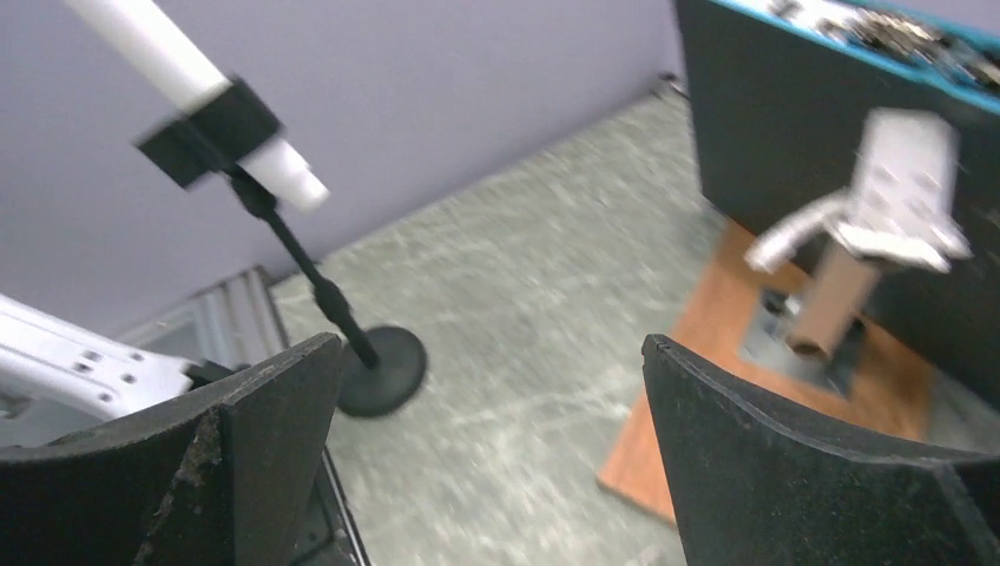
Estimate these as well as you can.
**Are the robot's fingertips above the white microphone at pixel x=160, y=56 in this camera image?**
No.

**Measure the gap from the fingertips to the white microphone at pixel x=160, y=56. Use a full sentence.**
The distance separating the white microphone at pixel x=160, y=56 from the fingertips is 26.6 cm.

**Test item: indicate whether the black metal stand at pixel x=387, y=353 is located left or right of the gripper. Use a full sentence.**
In the photo, the black metal stand at pixel x=387, y=353 is found to the left of the gripper.

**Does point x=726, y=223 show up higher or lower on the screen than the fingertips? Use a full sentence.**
In the 2D image, point x=726, y=223 appears higher than the fingertips.

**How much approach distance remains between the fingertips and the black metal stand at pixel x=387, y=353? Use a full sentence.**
Ignoring sideways offset, the black metal stand at pixel x=387, y=353 is ahead of the fingertips along the gripper's pointing direction by 21.6 cm.

